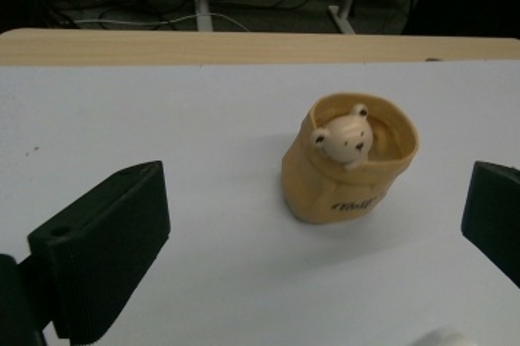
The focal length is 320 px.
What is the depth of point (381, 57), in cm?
45.4
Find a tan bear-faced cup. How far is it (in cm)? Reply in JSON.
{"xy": [343, 164], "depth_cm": 18.5}
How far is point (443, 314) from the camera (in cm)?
22.3
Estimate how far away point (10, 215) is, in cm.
20.8
